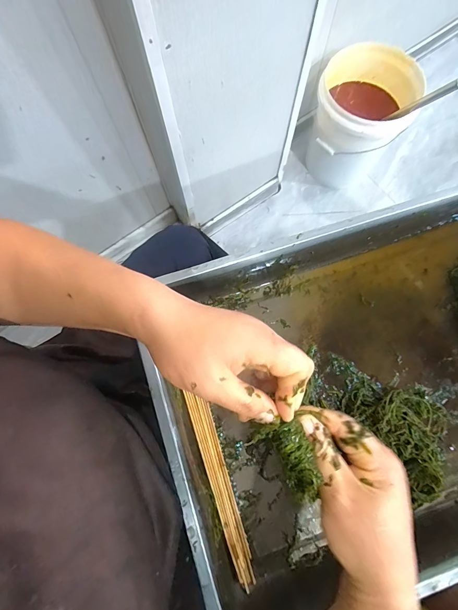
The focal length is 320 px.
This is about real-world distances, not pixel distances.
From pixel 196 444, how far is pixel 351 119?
96.6 cm

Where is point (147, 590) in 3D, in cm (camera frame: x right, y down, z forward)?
(-5.7, 20.1, 22.2)

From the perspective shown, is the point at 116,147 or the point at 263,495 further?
the point at 116,147

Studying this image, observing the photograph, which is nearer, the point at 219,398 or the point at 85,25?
the point at 219,398

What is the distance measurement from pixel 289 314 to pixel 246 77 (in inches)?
21.45

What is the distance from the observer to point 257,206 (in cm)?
117.2

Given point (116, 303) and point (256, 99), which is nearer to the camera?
point (116, 303)

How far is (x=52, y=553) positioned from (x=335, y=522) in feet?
0.621

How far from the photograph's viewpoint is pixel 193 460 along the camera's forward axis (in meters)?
0.360

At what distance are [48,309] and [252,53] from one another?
2.129ft

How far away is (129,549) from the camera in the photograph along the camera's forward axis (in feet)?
0.735

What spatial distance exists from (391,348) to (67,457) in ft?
1.319

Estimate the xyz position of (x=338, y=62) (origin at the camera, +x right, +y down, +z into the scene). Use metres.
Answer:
(0.330, -0.727, 0.947)

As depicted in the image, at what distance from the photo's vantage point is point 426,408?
40.0 cm

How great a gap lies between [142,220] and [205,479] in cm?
91.9

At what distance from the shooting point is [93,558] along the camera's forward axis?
207 millimetres

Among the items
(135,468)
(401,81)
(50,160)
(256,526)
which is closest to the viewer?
(135,468)

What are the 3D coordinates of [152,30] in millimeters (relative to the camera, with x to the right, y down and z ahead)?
(-113, -404, 464)

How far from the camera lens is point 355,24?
3.325 feet

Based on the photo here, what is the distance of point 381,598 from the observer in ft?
0.685

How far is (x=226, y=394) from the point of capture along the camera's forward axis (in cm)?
22.5

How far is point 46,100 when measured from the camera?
1.953 feet

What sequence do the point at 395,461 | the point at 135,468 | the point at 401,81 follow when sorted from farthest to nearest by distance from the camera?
the point at 401,81
the point at 135,468
the point at 395,461
